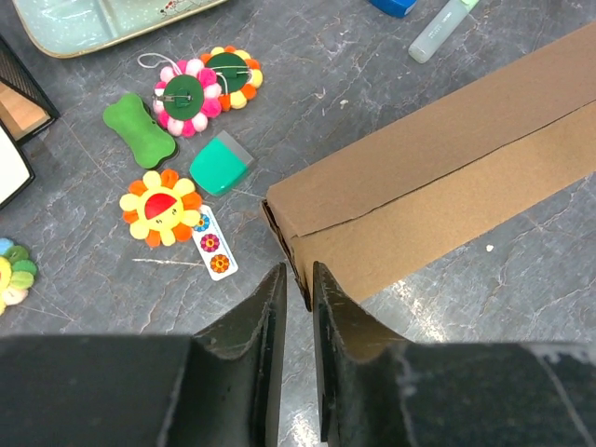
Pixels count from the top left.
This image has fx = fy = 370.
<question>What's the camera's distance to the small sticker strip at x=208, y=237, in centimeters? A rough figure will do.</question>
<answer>34 centimeters.</answer>
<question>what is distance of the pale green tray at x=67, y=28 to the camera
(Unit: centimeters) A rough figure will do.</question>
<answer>35 centimeters.</answer>
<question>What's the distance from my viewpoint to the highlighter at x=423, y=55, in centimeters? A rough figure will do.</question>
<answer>37 centimeters.</answer>
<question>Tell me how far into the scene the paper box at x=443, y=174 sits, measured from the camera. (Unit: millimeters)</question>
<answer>164 millimeters.</answer>
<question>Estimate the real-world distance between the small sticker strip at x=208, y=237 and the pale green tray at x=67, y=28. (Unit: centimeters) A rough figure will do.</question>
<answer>25 centimeters.</answer>
